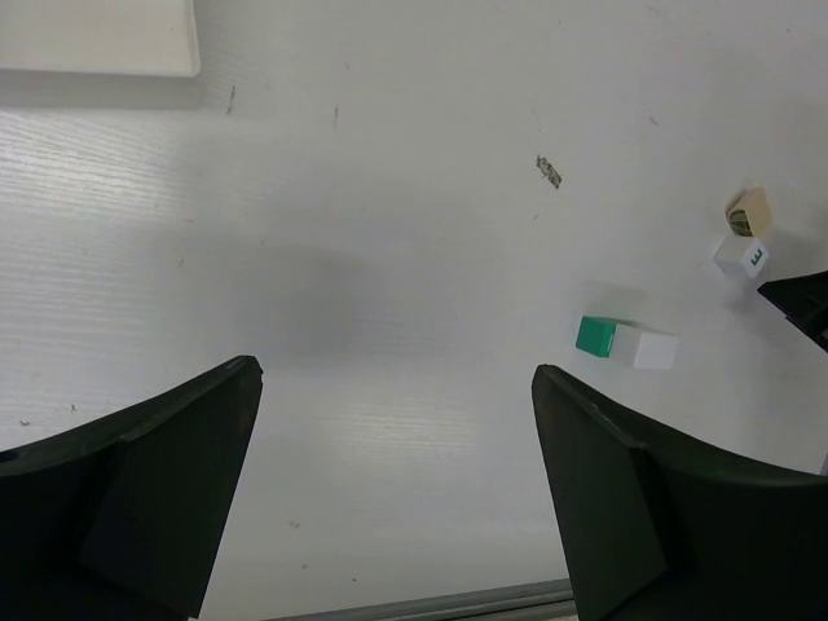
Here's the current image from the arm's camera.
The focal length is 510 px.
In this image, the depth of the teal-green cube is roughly 436 mm.
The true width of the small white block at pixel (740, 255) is 50 mm.
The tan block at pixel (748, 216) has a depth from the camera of 476 mm.
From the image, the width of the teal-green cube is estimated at 31 mm.
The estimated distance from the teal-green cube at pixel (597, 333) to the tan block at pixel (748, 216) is 197 mm.
